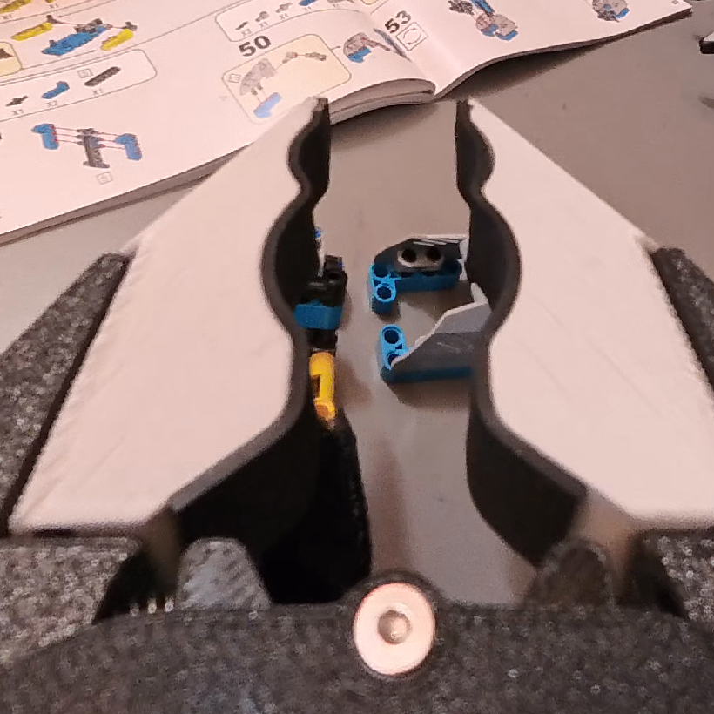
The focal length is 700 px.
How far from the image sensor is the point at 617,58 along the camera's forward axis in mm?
311

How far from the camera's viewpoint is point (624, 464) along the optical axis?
0.231 feet

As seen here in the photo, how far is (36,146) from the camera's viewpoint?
237 millimetres

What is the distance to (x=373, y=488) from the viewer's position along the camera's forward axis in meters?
0.204

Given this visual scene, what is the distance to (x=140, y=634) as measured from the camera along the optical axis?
0.194 feet

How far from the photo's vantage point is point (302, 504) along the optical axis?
8.5cm

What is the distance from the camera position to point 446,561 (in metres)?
0.198

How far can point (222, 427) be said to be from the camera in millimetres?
76

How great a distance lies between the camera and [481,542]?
201 mm
